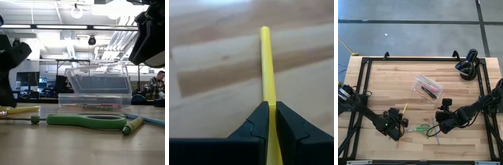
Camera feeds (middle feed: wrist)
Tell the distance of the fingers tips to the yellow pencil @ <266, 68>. ~3.3 centimeters
